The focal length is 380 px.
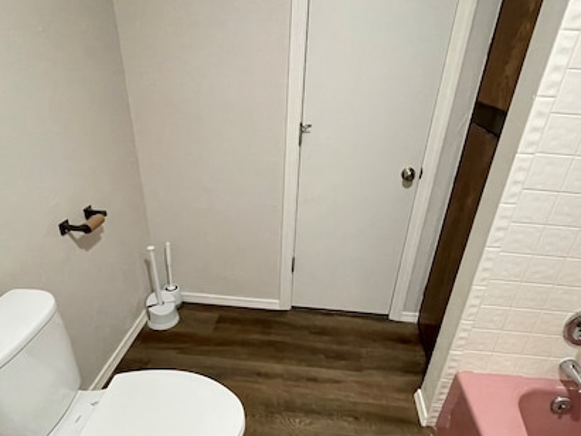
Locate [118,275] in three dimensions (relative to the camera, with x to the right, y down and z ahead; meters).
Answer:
(-0.78, 0.27, 1.74)

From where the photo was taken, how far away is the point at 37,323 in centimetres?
97

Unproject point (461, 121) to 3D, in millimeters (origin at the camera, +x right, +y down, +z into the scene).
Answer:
(727, -404, 1643)

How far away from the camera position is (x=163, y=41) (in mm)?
1651

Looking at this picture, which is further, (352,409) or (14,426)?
(352,409)

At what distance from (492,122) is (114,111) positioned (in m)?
1.48

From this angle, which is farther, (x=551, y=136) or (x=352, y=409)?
(x=352, y=409)

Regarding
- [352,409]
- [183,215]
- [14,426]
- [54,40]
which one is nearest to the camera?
[14,426]

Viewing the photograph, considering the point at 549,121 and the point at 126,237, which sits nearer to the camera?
the point at 549,121

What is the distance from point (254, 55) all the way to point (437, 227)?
113cm

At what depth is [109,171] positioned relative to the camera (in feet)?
5.33

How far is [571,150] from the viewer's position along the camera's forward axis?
3.31ft

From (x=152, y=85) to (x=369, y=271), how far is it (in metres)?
1.35

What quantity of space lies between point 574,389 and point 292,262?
1285mm

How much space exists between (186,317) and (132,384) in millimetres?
907

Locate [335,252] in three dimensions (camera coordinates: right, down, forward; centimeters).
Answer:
(23, 19, 197)

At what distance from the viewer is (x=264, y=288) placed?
2090 millimetres

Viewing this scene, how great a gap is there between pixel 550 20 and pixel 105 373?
6.57 feet

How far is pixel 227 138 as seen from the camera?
1.79m

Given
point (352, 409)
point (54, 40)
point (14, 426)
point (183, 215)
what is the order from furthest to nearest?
1. point (183, 215)
2. point (352, 409)
3. point (54, 40)
4. point (14, 426)

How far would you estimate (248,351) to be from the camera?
1.83 m

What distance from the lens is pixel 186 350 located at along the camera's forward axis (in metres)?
1.83

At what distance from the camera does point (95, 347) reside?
1.59m
